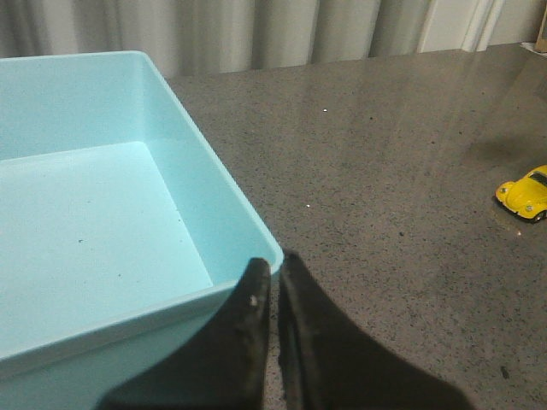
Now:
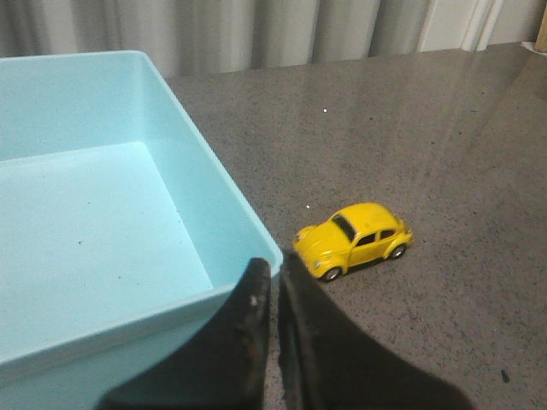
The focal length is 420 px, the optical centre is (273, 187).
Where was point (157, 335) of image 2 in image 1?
[157, 331]
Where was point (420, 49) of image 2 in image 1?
[420, 50]
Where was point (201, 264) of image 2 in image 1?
[201, 262]
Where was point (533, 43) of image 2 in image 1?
[533, 43]
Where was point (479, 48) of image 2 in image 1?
[479, 49]
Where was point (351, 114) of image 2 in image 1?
[351, 114]
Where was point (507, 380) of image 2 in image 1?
[506, 376]
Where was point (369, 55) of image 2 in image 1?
[369, 56]
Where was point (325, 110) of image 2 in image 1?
[325, 110]
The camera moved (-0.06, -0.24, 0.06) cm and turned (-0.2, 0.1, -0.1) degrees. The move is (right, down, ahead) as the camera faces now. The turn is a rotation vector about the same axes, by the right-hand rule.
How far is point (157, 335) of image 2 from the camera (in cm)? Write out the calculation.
Match in image 1: (157, 331)
Lens distortion: small
Without the rotation = (157, 331) rotated by (0.2, -0.1, 0.1) degrees = (156, 329)
Disparity in y = 329 - 335 = -6 px, too small to triangulate
Estimated depth: about 19.1 cm
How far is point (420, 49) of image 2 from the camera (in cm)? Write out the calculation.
Match in image 1: (420, 50)
Lens distortion: small
Without the rotation = (420, 50) rotated by (0.2, -0.1, 0.1) degrees = (420, 49)
Disparity in x = 420 - 420 = 0 px, too small to triangulate
Estimated depth: about 83.8 cm
